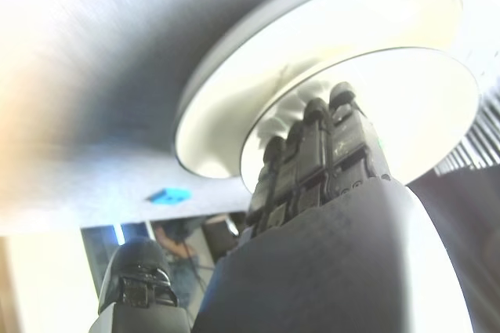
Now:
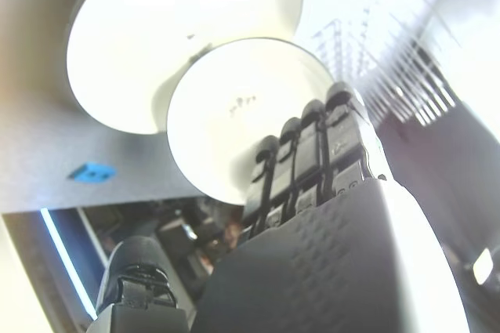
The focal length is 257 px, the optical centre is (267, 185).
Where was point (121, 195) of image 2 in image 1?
[188, 211]
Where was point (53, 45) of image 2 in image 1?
[161, 87]
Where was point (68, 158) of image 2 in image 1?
[150, 185]
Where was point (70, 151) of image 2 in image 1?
[154, 180]
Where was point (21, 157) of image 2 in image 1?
[107, 186]
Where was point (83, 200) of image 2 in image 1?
[154, 216]
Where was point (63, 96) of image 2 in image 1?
[159, 134]
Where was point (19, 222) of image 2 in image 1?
hidden
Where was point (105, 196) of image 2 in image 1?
[174, 212]
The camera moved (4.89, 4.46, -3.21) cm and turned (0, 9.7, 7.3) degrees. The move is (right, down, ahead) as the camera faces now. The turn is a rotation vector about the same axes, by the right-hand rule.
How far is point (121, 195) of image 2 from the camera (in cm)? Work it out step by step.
Match in image 1: (188, 211)
Lens distortion: small
Without the rotation = (188, 211) rotated by (0, -9.7, -7.3) degrees = (142, 226)
Shift in y = 226 − 195 = 31 px
Pixels from centre = 226 − 185 = 41 px
Depth = (focal length × move down − pixels from centre × move ahead) / shift = (257 × 4.46 − 41 × (-3.21)) / 31 = (1146.22 − (-131.61)) / 31 = 1277.83 / 31 = 41.2 cm
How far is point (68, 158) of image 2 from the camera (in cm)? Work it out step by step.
Match in image 1: (150, 185)
Lens distortion: small
Without the rotation = (150, 185) rotated by (0, -9.7, -7.3) degrees = (94, 204)
Shift in y = 204 − 158 = 46 px
Pixels from centre = 204 − 185 = 19 px
Depth = (focal length × move down − pixels from centre × move ahead) / shift = (257 × 4.46 − 19 × (-3.21)) / 46 = (1146.22 − (-60.99)) / 46 = 1207.21 / 46 = 26.2 cm
